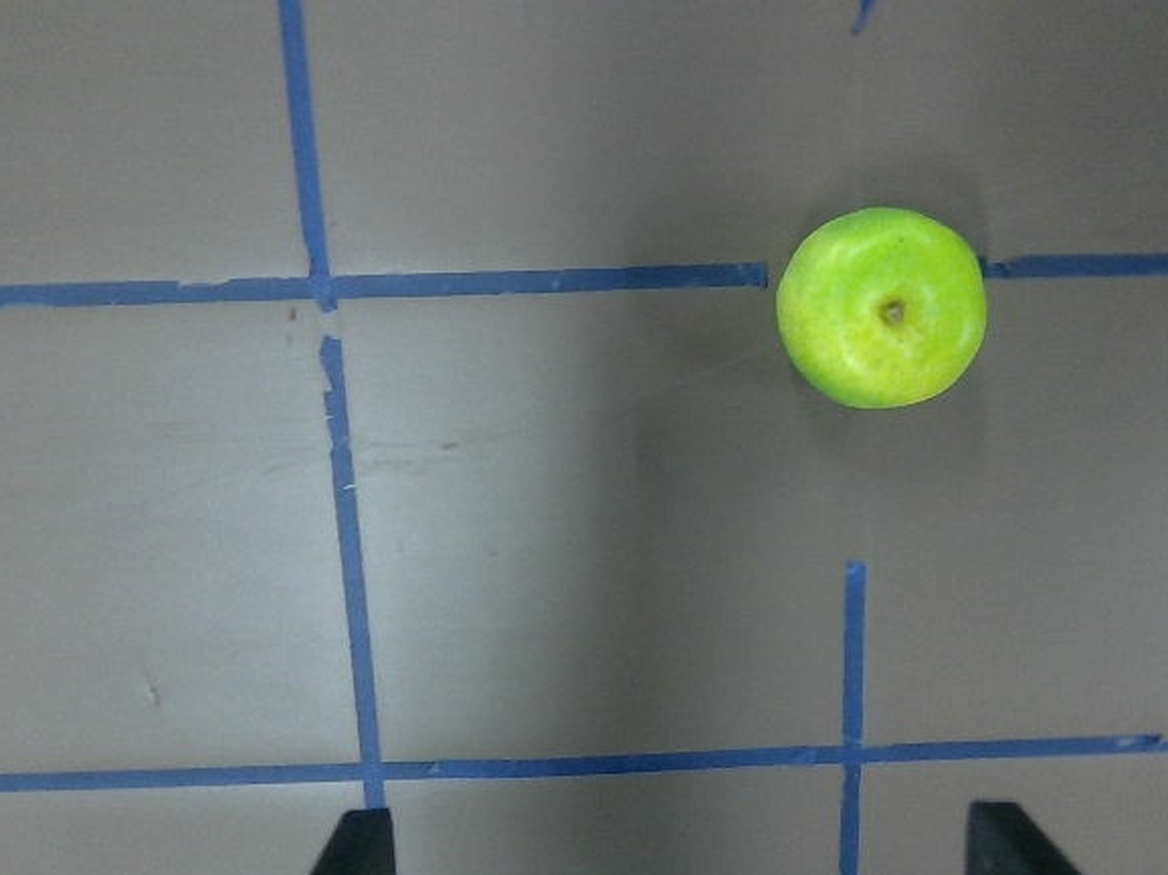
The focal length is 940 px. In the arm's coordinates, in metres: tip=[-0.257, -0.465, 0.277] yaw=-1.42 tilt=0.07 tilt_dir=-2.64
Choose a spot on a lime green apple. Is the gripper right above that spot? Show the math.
Lime green apple: pixel (882, 302)
Spot straight below the gripper: (617, 505)
Offset right in the picture ≈ 0.100 m
Offset up in the picture ≈ 0.090 m
Picture right, in the arm's axes = (cos(yaw), sin(yaw)) = (cos(-1.42), sin(-1.42)) = (0.150, -0.989)
Picture up, in the arm's axes = (-sin(yaw), cos(yaw)) = (0.989, 0.150)
Move = offset right × picture right + offset up × picture up = 0.100 × (0.150, -0.989) + 0.090 × (0.989, 0.150) = (0.104, -0.085) m
Goal = tip + move = (-0.257, -0.465) + (0.104, -0.085) = (-0.153, -0.550) m
Distance to move = √(0.104² + (-0.085)²) = 0.134 m
Lined up (within 0.02 m)? 0.134 ≥ 0.02, so no
